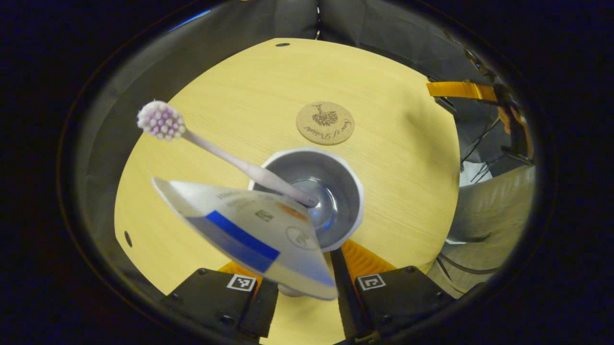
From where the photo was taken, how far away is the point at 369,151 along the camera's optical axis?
0.669ft

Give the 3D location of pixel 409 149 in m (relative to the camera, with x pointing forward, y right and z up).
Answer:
(0.205, 0.167, 0.045)

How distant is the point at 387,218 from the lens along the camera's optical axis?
176 mm

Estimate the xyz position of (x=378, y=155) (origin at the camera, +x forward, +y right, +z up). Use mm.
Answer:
(202, 103, 31)

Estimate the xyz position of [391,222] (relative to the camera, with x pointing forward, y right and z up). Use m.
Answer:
(0.175, 0.115, -0.075)

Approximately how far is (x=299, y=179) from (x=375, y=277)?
14.0cm

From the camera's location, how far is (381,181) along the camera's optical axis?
19.1 centimetres

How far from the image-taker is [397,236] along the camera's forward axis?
6.69 inches

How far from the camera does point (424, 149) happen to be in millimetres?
204

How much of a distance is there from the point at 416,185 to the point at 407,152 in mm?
61

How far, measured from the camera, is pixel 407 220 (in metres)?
0.174

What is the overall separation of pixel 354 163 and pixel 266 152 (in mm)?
124

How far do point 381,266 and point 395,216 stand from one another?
0.416ft

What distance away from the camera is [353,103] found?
0.229 metres

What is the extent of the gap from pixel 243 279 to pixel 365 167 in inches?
7.70

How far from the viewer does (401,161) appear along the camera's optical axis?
19.9cm

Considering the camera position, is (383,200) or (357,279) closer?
(357,279)

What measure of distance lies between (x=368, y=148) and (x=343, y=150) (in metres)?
0.039

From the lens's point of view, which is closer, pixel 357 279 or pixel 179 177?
pixel 357 279

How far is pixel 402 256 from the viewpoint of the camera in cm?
16.3
